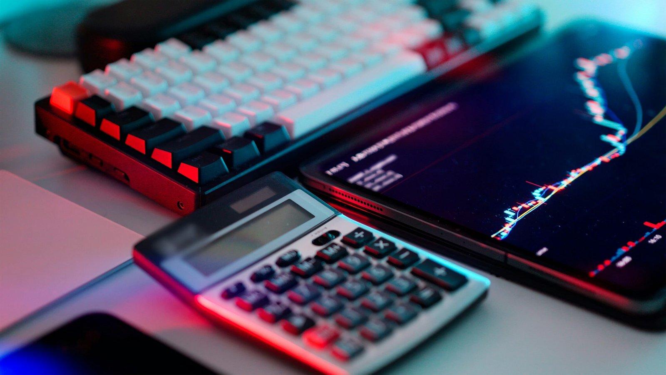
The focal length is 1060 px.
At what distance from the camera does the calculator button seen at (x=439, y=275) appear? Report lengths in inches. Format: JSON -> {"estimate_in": 17.6}
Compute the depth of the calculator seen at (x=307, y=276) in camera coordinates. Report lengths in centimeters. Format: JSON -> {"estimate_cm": 45.0}
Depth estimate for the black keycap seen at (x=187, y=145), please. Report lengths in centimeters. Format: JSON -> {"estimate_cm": 51.9}
